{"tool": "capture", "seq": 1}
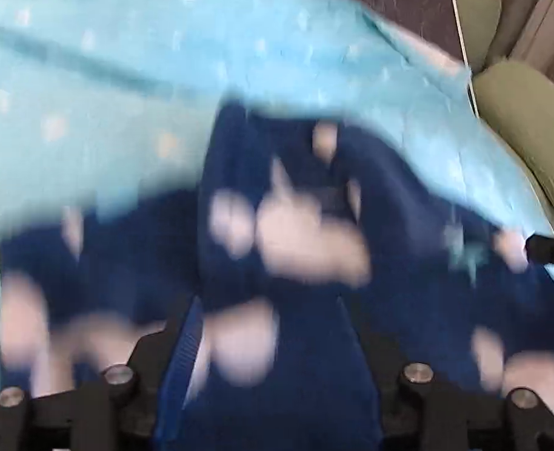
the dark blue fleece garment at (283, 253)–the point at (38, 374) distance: 11.6cm
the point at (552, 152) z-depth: 74.3cm
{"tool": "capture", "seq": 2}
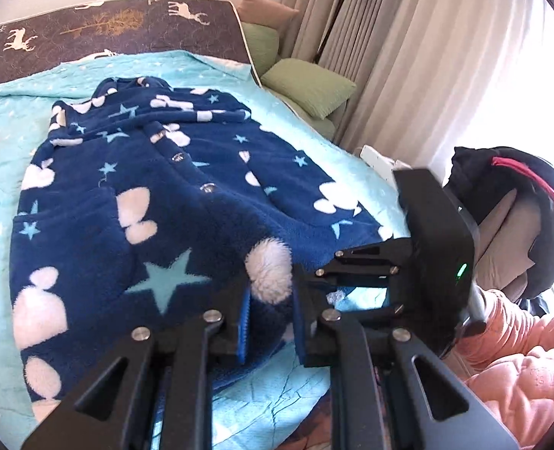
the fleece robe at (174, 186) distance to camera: 19.9cm
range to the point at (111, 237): 14.8cm
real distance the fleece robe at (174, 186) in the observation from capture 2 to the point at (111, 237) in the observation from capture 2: 7.6cm
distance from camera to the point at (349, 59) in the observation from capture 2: 100.4cm
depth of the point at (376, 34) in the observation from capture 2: 82.2cm
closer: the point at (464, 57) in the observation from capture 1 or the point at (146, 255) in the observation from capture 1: The point at (146, 255) in the observation from capture 1
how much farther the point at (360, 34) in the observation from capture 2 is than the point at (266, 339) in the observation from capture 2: 76.8cm
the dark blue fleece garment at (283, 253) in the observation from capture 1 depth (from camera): 17.0cm
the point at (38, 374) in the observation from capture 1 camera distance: 10.0cm
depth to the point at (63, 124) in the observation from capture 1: 24.4cm
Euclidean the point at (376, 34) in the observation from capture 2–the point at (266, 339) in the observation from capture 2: 136.3cm
